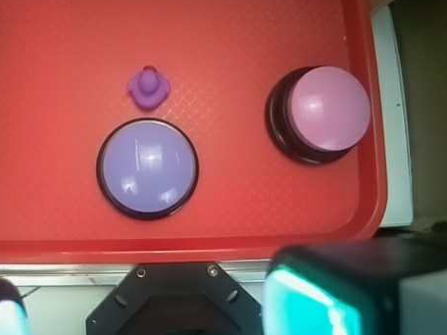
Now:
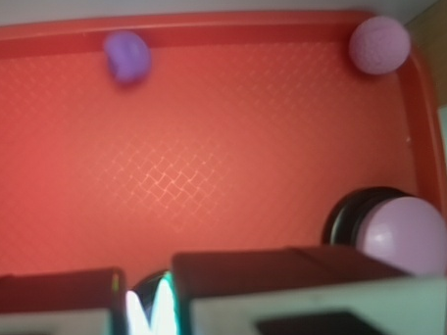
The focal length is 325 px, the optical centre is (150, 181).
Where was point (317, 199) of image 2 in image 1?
[264, 77]
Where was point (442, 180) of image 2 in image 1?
[371, 68]
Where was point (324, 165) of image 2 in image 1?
[272, 51]
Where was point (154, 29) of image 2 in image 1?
out of view
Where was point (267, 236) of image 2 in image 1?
[222, 102]
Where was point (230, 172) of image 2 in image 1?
[195, 52]
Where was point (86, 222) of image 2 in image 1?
[80, 83]
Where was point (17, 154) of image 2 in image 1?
[30, 30]
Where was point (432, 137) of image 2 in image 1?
[364, 34]
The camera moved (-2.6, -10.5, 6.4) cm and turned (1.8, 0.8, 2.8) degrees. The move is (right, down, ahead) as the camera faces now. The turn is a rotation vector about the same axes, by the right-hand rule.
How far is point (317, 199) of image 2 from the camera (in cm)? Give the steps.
Same point in image 1: (264, 77)
Lens distortion: small
Corrected for the turn = (264, 77) rotated by (-1.8, -0.8, -2.8) degrees = (253, 83)
Shift in y = 83 - 199 = -116 px
Pixels from centre = 83 - 181 = -98 px
Depth = (focal length * move down - pixels from centre * move ahead) / shift = (325 * (-10.5) - (-98) * 6.4) / (-116) = (-3412.5 - (-627.2)) / (-116) = -2785.3 / (-116) = 24.0 cm
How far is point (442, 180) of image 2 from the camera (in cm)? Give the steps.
Same point in image 1: (371, 68)
Lens distortion: too large to triangulate
Depth ≈ 22.7 cm
